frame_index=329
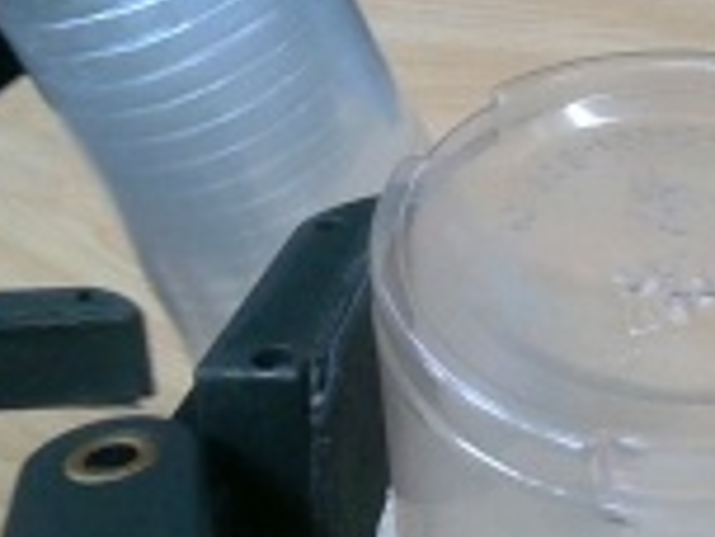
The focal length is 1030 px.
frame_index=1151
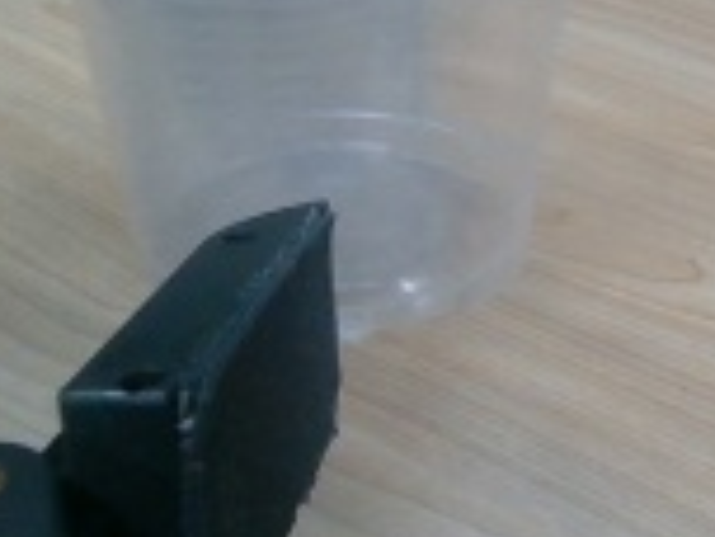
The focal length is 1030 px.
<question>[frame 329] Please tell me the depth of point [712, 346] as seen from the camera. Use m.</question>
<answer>About 0.071 m from the camera.</answer>
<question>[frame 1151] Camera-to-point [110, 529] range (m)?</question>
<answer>Somewhere near 0.074 m.</answer>
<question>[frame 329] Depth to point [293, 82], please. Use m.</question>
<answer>I'd say 0.161 m.</answer>
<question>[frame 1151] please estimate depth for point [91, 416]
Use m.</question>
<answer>Close to 0.072 m.</answer>
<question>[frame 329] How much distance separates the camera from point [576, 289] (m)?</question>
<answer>Depth: 0.078 m.</answer>
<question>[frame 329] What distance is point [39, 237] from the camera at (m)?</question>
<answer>0.477 m.</answer>
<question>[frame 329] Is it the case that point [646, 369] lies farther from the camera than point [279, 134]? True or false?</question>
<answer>false</answer>
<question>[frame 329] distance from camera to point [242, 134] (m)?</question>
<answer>Depth: 0.159 m.</answer>
